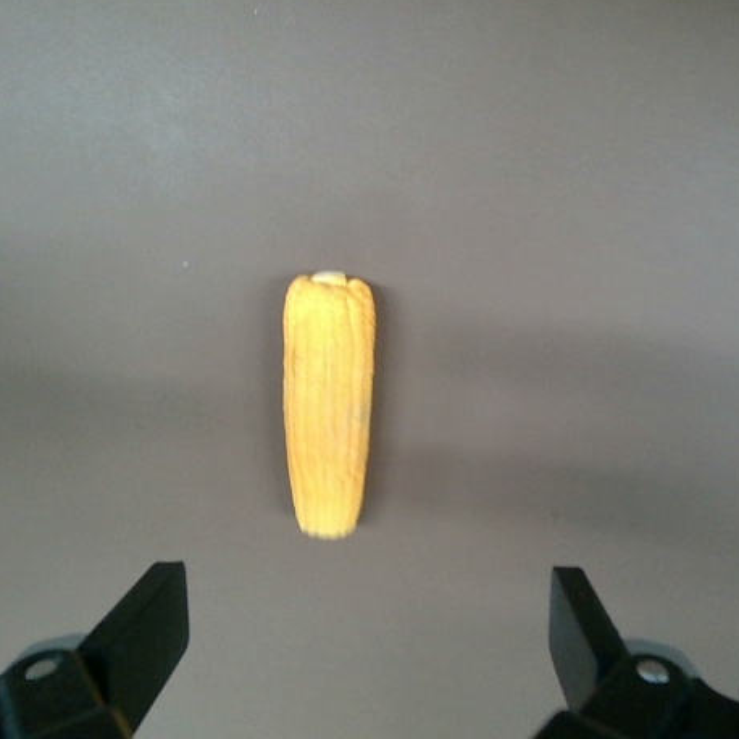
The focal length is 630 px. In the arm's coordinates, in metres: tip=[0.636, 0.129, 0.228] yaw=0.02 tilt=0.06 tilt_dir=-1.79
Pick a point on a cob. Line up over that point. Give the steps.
Cob: at (329, 404)
Where the gripper would land: (399, 387)
Error right in the picture ≈ -0.038 m
Error up in the picture ≈ 0.000 m
Picture right, in the arm's axes = (cos(yaw), sin(yaw)) = (cos(0.02), sin(0.02)) = (1.000, 0.020)
Picture up, in the arm's axes = (-sin(yaw), cos(yaw)) = (-0.020, 1.000)
Move = error right · picture right + error up · picture up = -0.038 · (1.000, 0.020) + 0.000 · (-0.020, 1.000) = (-0.038, -0.001) m
Goal = tip + move = (0.636, 0.129) + (-0.038, -0.001) = (0.598, 0.128) m
Length of the move = √((-0.038)² + (-0.001)²) = 0.038 m
Already lined up (within 0.02 m)? 0.038 ≥ 0.02, so no
